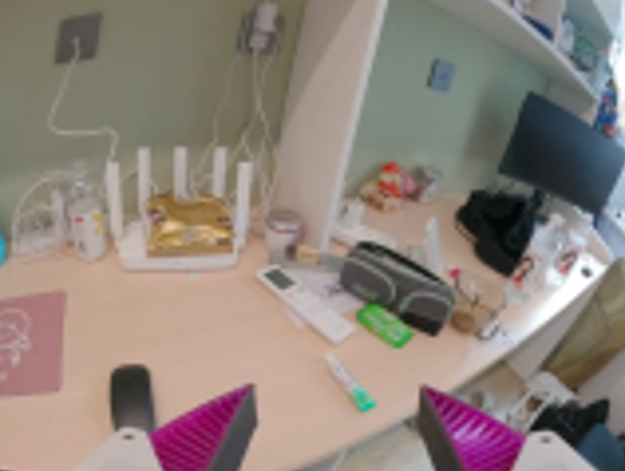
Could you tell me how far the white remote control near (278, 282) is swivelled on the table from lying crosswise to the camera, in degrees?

around 44 degrees

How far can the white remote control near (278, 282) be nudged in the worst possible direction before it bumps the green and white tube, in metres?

around 0.04 m

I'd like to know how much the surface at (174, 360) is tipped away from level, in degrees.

around 0 degrees

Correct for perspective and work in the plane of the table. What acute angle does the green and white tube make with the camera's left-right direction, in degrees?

around 56 degrees

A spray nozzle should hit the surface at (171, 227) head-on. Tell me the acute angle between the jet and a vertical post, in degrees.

around 51 degrees

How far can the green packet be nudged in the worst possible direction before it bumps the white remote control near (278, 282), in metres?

around 0.03 m

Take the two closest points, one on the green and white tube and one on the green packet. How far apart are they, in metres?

around 0.10 m

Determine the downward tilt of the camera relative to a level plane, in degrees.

around 31 degrees

